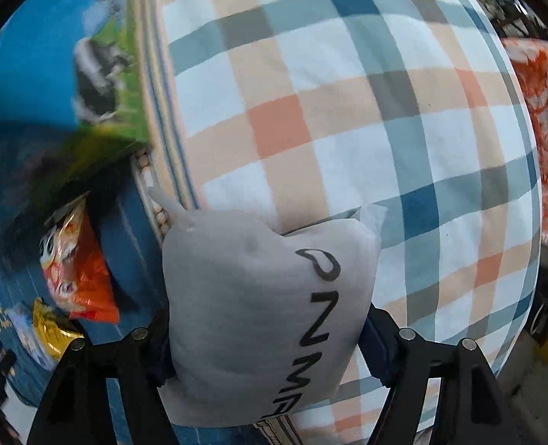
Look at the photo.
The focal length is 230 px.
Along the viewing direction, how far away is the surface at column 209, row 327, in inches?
2.6 in
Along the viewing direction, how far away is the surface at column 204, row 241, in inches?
2.7 in
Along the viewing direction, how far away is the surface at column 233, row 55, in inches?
4.4 in
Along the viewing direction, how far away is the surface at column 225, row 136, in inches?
4.8 in
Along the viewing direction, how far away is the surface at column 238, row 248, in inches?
2.7 in
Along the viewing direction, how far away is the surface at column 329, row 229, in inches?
3.3 in
